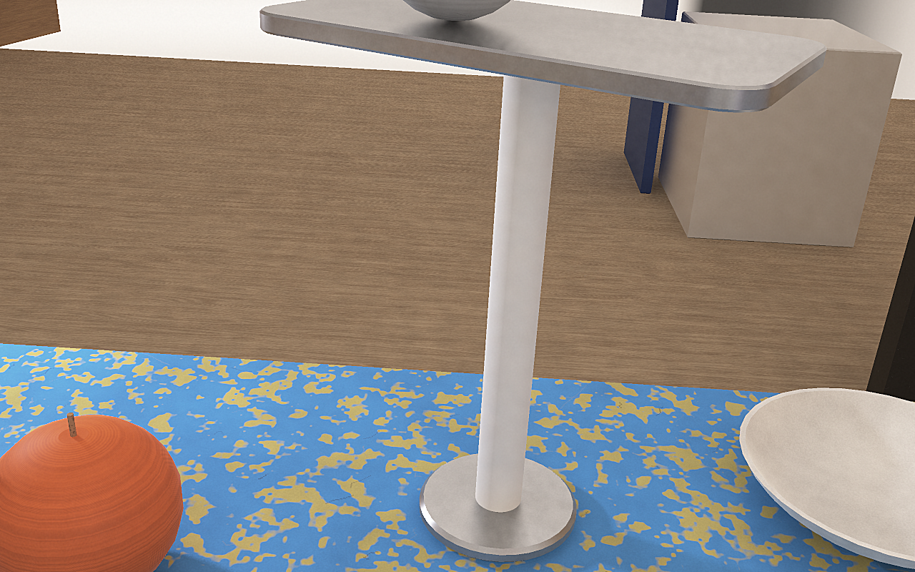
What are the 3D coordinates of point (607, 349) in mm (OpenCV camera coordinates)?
(347, 147, 2097)

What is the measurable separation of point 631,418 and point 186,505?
25.3 cm

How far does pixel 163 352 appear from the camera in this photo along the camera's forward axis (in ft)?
6.534

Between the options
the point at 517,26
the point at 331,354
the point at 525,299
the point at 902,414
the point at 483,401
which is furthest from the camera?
the point at 331,354

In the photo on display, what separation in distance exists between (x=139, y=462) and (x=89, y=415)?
39 mm

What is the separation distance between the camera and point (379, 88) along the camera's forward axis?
4330mm

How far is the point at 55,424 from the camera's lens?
0.377 m

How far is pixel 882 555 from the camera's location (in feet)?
1.303

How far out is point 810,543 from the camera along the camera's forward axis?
1.441ft

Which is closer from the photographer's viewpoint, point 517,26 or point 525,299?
point 517,26

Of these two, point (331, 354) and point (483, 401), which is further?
point (331, 354)

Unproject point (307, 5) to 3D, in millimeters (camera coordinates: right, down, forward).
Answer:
(-61, -114, 369)

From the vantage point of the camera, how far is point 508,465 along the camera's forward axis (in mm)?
426

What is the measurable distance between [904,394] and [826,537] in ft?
5.151

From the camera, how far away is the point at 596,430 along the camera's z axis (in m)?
0.518

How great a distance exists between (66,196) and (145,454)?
2706mm

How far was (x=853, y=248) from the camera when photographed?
274.0 centimetres

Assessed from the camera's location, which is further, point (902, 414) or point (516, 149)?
point (902, 414)

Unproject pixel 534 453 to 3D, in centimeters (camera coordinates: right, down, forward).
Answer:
(4.2, 9.2, 49.5)

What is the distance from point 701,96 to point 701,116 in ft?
8.252

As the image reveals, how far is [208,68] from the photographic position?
4.535m

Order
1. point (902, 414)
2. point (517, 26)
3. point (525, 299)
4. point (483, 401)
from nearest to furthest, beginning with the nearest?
1. point (517, 26)
2. point (525, 299)
3. point (483, 401)
4. point (902, 414)

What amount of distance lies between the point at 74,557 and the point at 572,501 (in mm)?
227
